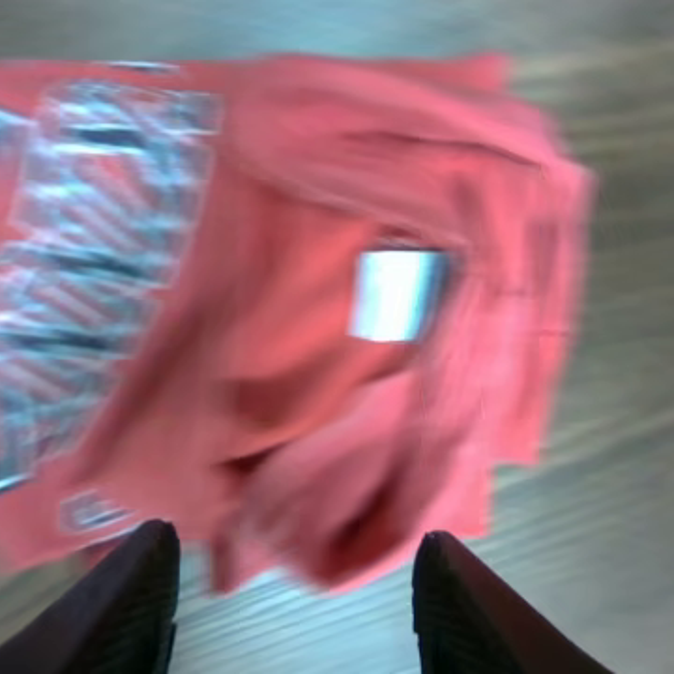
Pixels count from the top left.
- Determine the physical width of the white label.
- 2.5 centimeters
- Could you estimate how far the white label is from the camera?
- 19.6 centimeters
